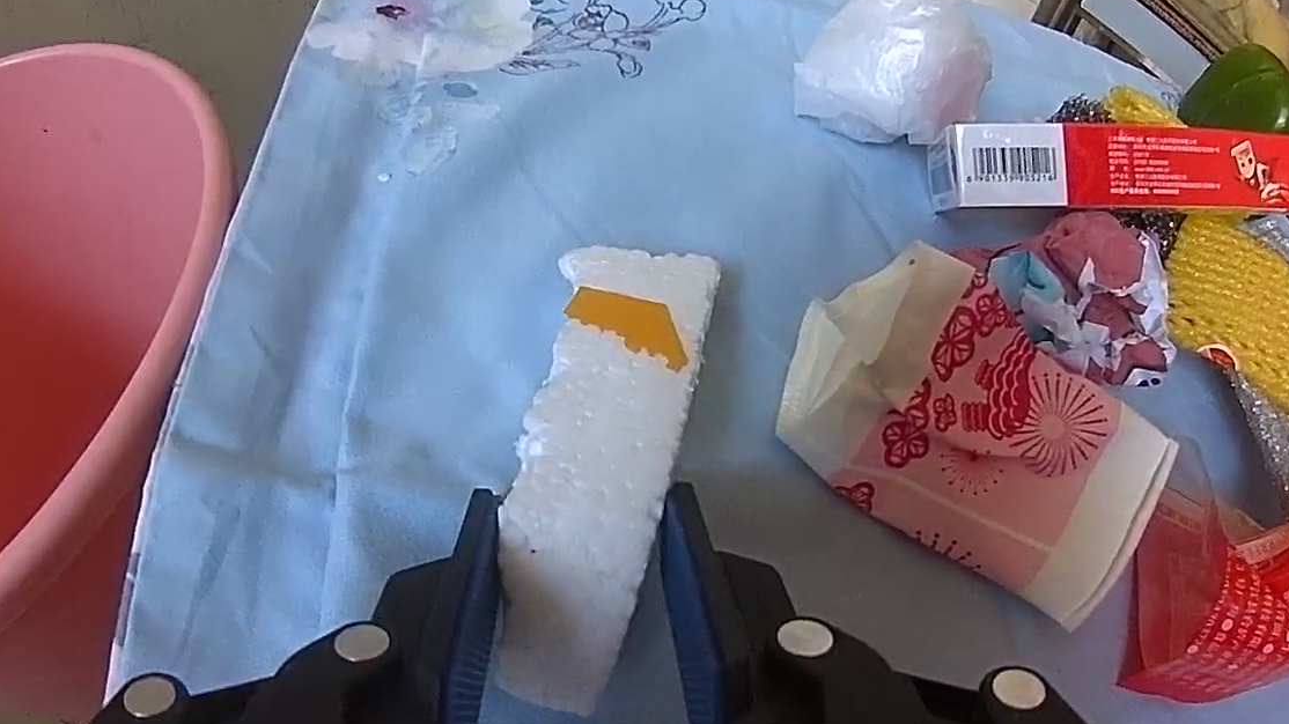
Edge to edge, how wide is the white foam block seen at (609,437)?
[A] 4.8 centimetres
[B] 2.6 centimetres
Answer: B
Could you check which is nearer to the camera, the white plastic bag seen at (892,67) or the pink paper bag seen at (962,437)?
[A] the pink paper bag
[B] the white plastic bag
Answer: A
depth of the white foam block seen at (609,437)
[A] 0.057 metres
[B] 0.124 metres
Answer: B
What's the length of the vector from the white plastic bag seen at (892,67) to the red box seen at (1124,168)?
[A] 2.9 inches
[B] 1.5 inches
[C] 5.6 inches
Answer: A
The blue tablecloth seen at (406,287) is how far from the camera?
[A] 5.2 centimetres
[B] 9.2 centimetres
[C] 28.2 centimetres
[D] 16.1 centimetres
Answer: D
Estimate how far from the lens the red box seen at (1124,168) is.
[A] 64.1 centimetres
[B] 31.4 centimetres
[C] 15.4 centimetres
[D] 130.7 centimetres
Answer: C
